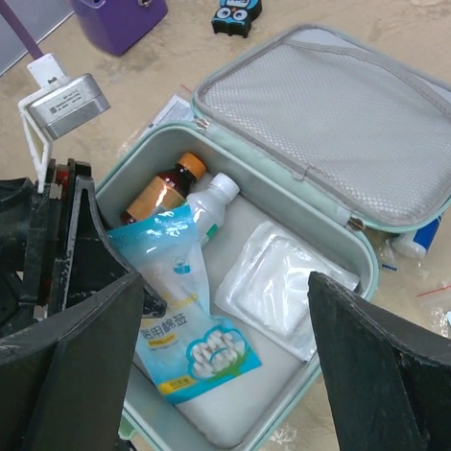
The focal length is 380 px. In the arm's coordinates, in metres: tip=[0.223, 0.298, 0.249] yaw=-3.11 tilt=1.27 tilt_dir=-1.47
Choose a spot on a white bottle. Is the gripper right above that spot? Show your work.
White bottle: pixel (207, 203)
Where the gripper would land: (274, 342)
Offset right in the picture ≈ -0.056 m
Offset up in the picture ≈ 0.128 m
Picture right, in the arm's axes = (cos(yaw), sin(yaw)) = (cos(-3.11), sin(-3.11)) = (-1.000, -0.032)
Picture up, in the arm's axes = (-sin(yaw), cos(yaw)) = (0.032, -1.000)
Move = offset right * picture right + offset up * picture up = -0.056 * (-1.000, -0.032) + 0.128 * (0.032, -1.000) = (0.060, -0.126) m
Target = tip + move = (0.223, 0.298) + (0.060, -0.126) = (0.283, 0.172) m
Length of the move = sqrt(0.060^2 + (-0.126)^2) = 0.140 m
Lined up (within 0.02 m)? 0.140 >= 0.02, so no
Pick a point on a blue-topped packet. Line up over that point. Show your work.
Blue-topped packet: pixel (191, 350)
Where the gripper would land: (274, 342)
Offset right in the picture ≈ -0.071 m
Offset up in the picture ≈ -0.009 m
Picture right, in the arm's axes = (cos(yaw), sin(yaw)) = (cos(-3.11), sin(-3.11)) = (-1.000, -0.032)
Picture up, in the arm's axes = (-sin(yaw), cos(yaw)) = (0.032, -1.000)
Move = offset right * picture right + offset up * picture up = -0.071 * (-1.000, -0.032) + (-0.009) * (0.032, -1.000) = (0.071, 0.011) m
Target = tip + move = (0.223, 0.298) + (0.071, 0.011) = (0.294, 0.309) m
Length of the move = sqrt(0.071^2 + 0.011^2) = 0.072 m
Already lined up (within 0.02 m)? 0.072 >= 0.02, so no
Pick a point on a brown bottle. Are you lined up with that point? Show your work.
Brown bottle: pixel (165, 194)
Where the gripper would land: (274, 342)
Offset right in the picture ≈ -0.100 m
Offset up in the picture ≈ 0.142 m
Picture right, in the arm's axes = (cos(yaw), sin(yaw)) = (cos(-3.11), sin(-3.11)) = (-1.000, -0.032)
Picture up, in the arm's axes = (-sin(yaw), cos(yaw)) = (0.032, -1.000)
Move = offset right * picture right + offset up * picture up = -0.100 * (-1.000, -0.032) + 0.142 * (0.032, -1.000) = (0.105, -0.139) m
Target = tip + move = (0.223, 0.298) + (0.105, -0.139) = (0.328, 0.159) m
Length of the move = sqrt(0.105^2 + (-0.139)^2) = 0.174 m
Lined up (within 0.02 m)? 0.174 >= 0.02, so no
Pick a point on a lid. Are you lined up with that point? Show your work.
Lid: pixel (387, 139)
Where the gripper would land: (274, 342)
Offset right in the picture ≈ 0.112 m
Offset up in the picture ≈ 0.167 m
Picture right, in the arm's axes = (cos(yaw), sin(yaw)) = (cos(-3.11), sin(-3.11)) = (-1.000, -0.032)
Picture up, in the arm's axes = (-sin(yaw), cos(yaw)) = (0.032, -1.000)
Move = offset right * picture right + offset up * picture up = 0.112 * (-1.000, -0.032) + 0.167 * (0.032, -1.000) = (-0.107, -0.171) m
Target = tip + move = (0.223, 0.298) + (-0.107, -0.171) = (0.116, 0.127) m
Length of the move = sqrt((-0.107)^2 + (-0.171)^2) = 0.202 m
Lined up (within 0.02 m)? 0.202 >= 0.02, so no
